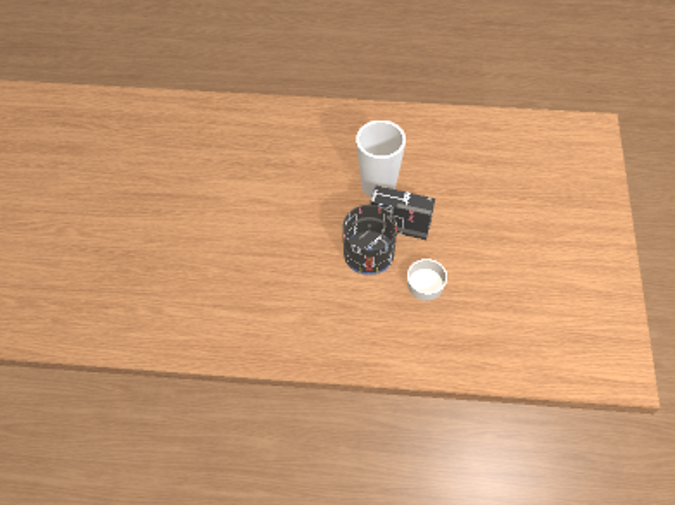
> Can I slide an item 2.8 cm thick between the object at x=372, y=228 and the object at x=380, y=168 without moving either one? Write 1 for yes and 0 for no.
1
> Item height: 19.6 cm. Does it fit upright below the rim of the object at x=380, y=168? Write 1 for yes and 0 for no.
0
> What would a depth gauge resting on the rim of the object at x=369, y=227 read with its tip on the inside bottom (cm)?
about 6.9 cm
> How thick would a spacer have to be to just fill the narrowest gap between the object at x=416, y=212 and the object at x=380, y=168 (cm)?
about 1.8 cm
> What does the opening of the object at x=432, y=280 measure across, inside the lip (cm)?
about 5.5 cm
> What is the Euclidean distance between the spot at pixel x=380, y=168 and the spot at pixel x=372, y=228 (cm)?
about 9.7 cm
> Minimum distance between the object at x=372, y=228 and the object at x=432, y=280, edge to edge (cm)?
about 3.3 cm
